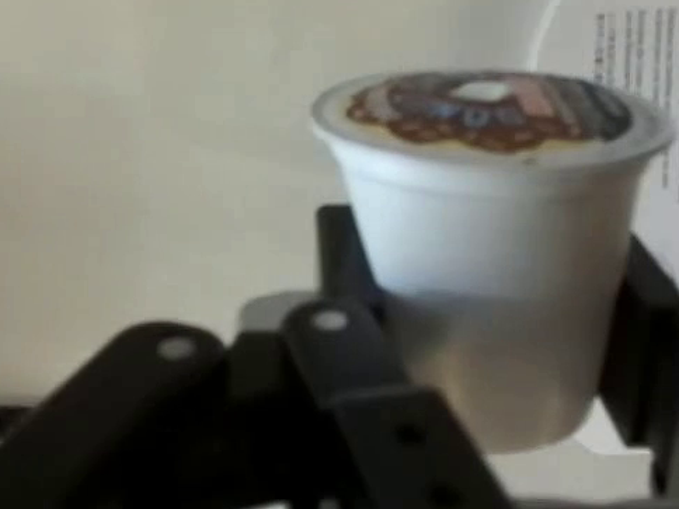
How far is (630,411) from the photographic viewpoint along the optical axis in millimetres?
149

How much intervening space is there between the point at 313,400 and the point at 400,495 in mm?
20

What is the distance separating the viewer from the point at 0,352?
32.5cm

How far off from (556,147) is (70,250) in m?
0.20

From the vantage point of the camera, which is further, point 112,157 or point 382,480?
point 112,157

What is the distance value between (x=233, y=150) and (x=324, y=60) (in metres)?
0.04

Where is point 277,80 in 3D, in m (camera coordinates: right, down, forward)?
(-0.018, -0.050, 0.291)

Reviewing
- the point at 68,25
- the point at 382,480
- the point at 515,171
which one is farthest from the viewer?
the point at 68,25

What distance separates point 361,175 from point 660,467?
0.06 metres

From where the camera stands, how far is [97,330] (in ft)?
1.05

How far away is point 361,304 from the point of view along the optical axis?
0.441ft

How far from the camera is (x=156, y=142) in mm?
299

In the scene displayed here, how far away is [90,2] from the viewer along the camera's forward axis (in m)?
0.28

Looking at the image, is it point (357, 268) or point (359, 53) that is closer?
point (357, 268)

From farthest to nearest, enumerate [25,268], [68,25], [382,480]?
[25,268]
[68,25]
[382,480]

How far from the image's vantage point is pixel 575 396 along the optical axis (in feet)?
0.50

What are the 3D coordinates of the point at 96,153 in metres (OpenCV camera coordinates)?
(-0.072, -0.030, 0.300)

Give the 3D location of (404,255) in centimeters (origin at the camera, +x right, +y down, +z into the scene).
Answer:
(0.9, 0.0, 14.4)

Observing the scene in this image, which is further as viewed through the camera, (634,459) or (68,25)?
(634,459)

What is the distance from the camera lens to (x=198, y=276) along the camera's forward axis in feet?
1.03

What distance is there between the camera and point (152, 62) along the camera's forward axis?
0.29 meters
